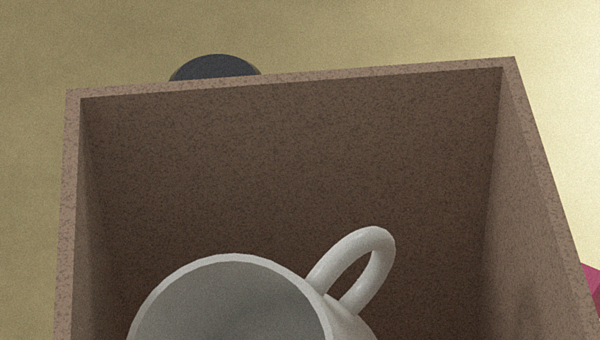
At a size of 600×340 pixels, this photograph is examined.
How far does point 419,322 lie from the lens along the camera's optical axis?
0.718 metres

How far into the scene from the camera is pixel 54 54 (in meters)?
0.956

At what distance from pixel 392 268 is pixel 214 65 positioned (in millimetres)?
151

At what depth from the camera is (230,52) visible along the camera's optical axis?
955mm

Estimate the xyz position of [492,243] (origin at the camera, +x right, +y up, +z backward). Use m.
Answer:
(0.094, -0.036, -0.656)

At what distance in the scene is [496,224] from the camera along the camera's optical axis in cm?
64.1

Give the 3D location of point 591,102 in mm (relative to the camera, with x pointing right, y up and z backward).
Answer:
(197, 46, -908)

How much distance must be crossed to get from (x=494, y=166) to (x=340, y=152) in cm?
7.4

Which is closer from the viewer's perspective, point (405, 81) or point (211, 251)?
point (405, 81)

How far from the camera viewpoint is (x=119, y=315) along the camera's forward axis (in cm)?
69.1

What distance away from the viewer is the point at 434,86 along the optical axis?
60.2cm

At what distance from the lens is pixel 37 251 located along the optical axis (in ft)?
2.696

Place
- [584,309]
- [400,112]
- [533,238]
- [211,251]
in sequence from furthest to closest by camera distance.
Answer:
1. [211,251]
2. [400,112]
3. [533,238]
4. [584,309]

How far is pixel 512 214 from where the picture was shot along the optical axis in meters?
0.602

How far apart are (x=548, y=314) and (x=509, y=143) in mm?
88

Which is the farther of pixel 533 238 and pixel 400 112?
pixel 400 112

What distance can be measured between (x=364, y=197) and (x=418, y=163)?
0.033 meters

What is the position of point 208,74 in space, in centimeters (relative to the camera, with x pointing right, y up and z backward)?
(-5.0, 5.2, -73.0)

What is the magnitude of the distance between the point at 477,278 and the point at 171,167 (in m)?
0.178

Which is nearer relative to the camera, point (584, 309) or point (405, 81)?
point (584, 309)

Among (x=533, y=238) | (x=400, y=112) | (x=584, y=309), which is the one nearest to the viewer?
(x=584, y=309)

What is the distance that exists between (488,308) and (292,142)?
0.466 feet

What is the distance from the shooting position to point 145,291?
0.680m
